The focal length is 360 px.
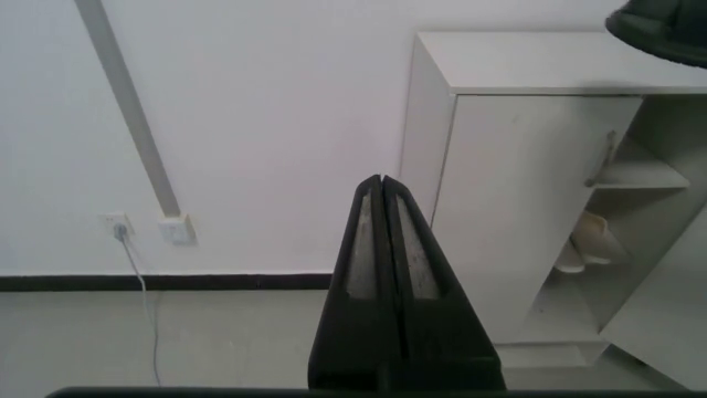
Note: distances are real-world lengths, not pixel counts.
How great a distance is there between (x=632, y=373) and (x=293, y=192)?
3.215 ft

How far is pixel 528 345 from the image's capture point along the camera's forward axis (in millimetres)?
948

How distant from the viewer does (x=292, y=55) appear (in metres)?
0.664

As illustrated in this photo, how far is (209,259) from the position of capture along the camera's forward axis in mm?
1007

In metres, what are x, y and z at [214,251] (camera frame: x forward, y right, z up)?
(0.987, -0.375, -0.131)

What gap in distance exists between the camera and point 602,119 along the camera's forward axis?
0.457m

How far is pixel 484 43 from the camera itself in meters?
0.556

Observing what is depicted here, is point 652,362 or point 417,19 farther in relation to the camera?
point 652,362

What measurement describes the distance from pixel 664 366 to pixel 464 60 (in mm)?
799

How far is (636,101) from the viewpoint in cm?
44.5

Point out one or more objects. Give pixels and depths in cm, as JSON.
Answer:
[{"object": "open shelves", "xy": [647, 171], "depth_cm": 65.7}]

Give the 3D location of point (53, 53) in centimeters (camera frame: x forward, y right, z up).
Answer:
(65.2, -53.9, 26.9)

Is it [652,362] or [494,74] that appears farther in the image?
[652,362]

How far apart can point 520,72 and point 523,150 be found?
0.327ft

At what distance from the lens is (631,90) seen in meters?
0.437

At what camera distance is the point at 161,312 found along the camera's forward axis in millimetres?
1034

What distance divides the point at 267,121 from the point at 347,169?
20.3 centimetres

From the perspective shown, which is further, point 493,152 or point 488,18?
point 488,18
